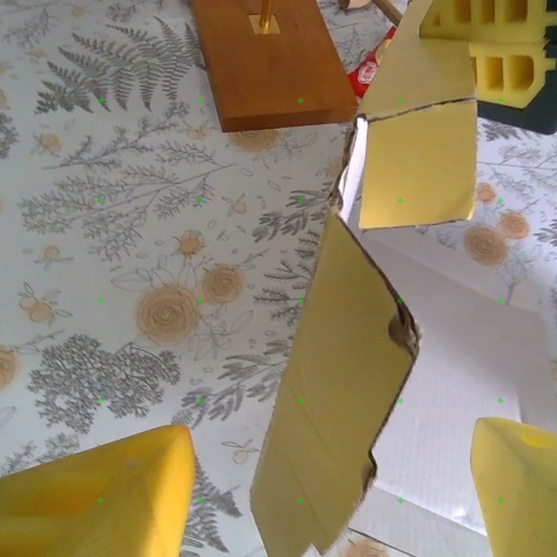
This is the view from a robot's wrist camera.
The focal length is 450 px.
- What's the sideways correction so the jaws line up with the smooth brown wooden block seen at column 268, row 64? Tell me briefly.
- 5.1cm left, more or less.
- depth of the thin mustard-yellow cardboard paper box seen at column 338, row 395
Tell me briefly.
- Approximately 9.1cm.
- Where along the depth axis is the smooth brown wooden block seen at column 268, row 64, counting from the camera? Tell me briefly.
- Approximately 39.1cm.
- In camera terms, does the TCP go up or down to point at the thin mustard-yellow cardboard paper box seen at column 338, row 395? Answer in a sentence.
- The gripper should go up.
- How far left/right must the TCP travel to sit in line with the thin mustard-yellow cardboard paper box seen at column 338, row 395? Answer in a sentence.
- It comes to 0.1cm right.
